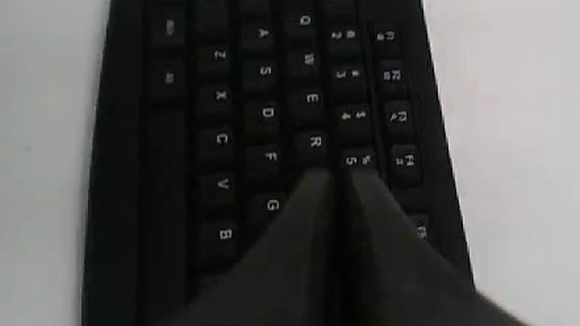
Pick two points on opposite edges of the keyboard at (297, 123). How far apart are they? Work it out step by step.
True size ≈ 14.6 cm
Edges: (93, 161), (437, 98)
Apparent size = √((437 − 93)² + (161 − 98)²) = 350 px
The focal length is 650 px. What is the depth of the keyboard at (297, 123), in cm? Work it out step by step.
Distance from the camera = focal length × true size ÷ apparent size = 650 × 14.6 ÷ 350 = 27.1 cm
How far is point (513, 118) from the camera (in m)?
0.299
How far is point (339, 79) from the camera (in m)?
0.278
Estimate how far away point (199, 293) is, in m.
0.241
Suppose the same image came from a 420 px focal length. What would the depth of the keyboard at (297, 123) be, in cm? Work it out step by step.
Distance from the camera = focal length × true size ÷ apparent size = 420 × 14.6 ÷ 350 = 17.5 cm
